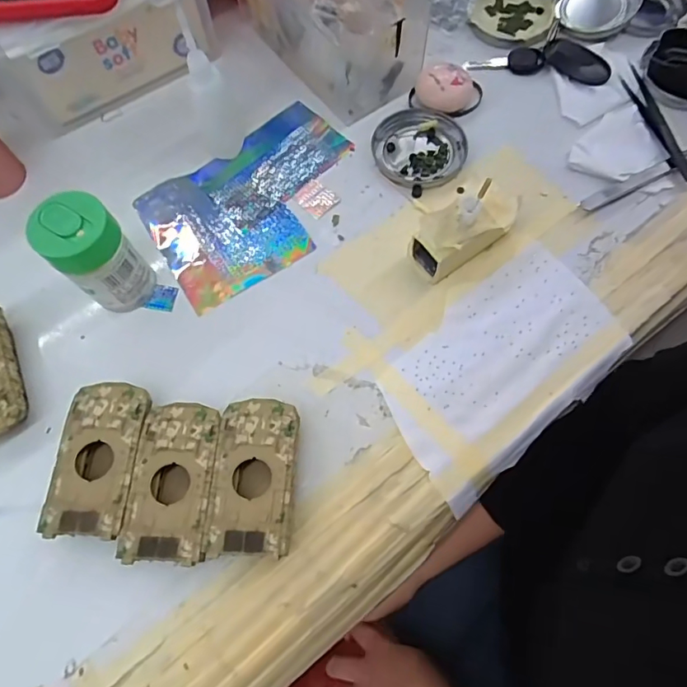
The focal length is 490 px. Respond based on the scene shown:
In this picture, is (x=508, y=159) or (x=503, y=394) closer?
(x=503, y=394)

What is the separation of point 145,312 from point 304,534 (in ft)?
0.672

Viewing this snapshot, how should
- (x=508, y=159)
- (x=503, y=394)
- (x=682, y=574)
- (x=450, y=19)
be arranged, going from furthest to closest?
(x=450, y=19), (x=508, y=159), (x=503, y=394), (x=682, y=574)

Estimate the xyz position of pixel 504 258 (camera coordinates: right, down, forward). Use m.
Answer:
(0.127, -0.066, 0.378)

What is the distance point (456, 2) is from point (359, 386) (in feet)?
1.283

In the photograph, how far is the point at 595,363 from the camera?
0.344 m

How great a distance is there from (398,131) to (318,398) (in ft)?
0.816

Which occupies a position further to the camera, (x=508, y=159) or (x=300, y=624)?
(x=508, y=159)

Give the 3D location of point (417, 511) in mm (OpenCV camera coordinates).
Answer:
(48, 109, 307)

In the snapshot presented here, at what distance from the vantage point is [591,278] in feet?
1.216

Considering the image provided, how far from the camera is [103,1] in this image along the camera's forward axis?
0.371m

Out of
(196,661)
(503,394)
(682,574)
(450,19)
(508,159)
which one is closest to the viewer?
(682,574)

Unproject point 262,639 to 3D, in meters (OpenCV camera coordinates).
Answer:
(-0.048, 0.176, 0.285)

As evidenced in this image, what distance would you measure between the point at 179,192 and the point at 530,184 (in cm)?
29.1

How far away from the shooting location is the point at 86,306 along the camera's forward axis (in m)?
0.386

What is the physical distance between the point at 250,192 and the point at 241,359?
5.81 inches

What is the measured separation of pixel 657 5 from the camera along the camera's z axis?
0.486 m

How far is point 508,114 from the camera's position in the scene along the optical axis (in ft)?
1.424

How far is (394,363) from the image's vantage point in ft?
1.159

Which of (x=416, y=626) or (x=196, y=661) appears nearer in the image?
(x=196, y=661)

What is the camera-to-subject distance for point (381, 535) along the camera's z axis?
0.303m

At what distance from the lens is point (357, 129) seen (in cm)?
43.5

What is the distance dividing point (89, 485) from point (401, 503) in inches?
7.71
